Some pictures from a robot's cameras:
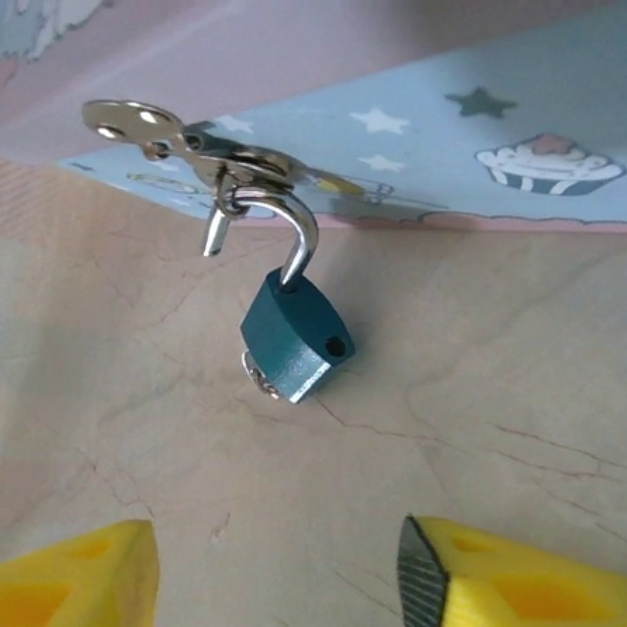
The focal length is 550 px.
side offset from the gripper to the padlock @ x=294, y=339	3 millimeters right
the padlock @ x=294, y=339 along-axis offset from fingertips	35 millimeters
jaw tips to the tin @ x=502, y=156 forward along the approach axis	9 millimeters
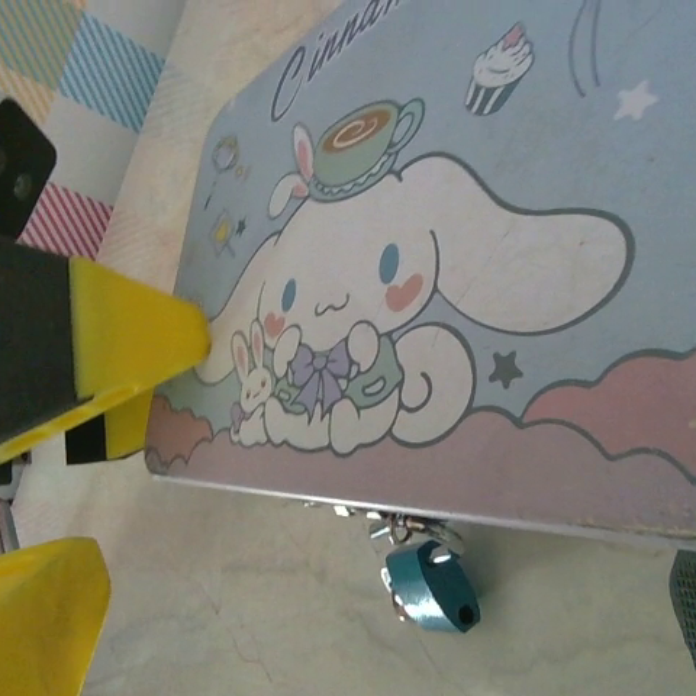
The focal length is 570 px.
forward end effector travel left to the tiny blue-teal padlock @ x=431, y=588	40 millimeters
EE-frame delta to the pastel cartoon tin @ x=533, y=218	22 millimeters right / 52 millimeters up / 19 millimeters forward
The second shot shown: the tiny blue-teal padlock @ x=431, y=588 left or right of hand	right
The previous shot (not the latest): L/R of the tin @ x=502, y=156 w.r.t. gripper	right
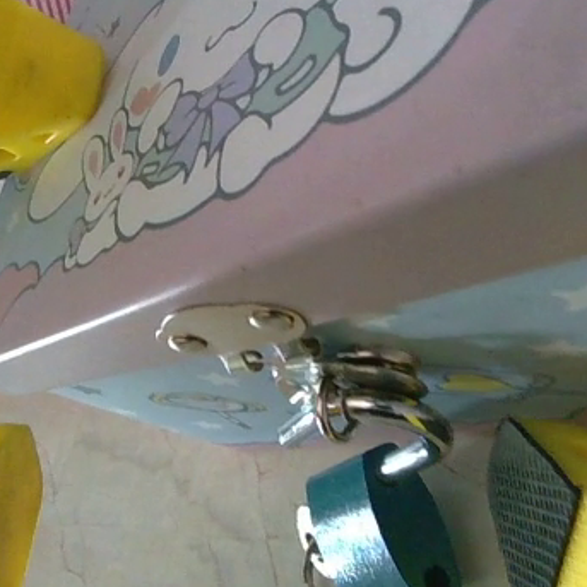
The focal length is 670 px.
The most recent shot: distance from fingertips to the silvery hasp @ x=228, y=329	25 millimeters
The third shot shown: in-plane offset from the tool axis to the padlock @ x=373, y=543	16 millimeters right / 17 millimeters down
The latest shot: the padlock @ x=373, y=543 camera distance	99 millimeters
